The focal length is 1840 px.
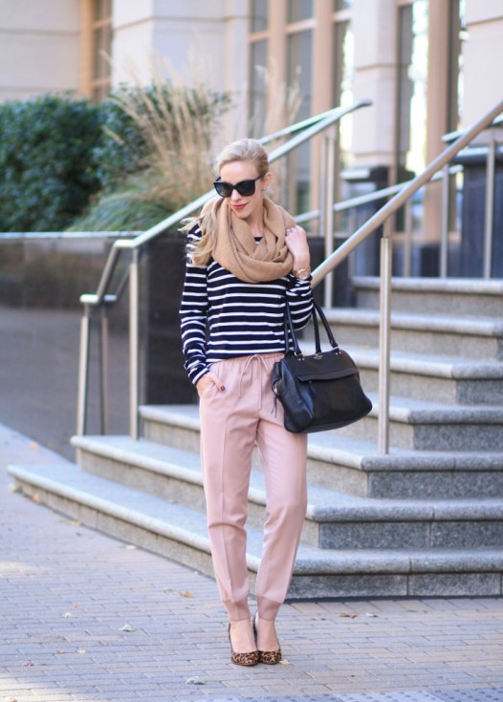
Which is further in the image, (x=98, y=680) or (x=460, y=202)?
(x=460, y=202)

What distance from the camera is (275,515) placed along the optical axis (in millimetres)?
6949

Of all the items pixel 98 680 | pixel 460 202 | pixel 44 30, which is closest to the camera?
pixel 98 680

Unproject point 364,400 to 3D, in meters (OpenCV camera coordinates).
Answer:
(0.44, 0.19, 7.06)

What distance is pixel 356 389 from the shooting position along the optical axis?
7.03m

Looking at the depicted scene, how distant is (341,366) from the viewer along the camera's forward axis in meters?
7.03

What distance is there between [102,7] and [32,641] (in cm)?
1729

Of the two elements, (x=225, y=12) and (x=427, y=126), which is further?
(x=225, y=12)

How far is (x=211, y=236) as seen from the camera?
6.93 meters

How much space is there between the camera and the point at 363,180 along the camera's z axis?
51.6 ft

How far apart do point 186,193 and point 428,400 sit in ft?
13.5

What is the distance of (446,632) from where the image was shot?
7.76 meters

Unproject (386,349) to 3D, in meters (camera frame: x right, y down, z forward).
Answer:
(0.65, -0.01, 8.83)

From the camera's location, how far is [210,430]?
6.97 metres

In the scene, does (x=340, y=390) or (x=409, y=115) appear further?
(x=409, y=115)

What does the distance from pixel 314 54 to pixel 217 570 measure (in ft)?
36.1

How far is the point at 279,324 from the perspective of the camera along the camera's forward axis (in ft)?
23.0

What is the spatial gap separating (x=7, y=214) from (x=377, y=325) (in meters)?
8.95

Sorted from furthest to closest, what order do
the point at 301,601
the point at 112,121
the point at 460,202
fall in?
the point at 112,121 > the point at 460,202 > the point at 301,601

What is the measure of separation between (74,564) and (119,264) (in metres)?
3.32

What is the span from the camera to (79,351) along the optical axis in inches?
547

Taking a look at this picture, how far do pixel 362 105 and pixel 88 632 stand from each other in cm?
471

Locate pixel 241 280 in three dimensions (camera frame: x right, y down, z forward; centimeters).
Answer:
(-4, -27, 692)
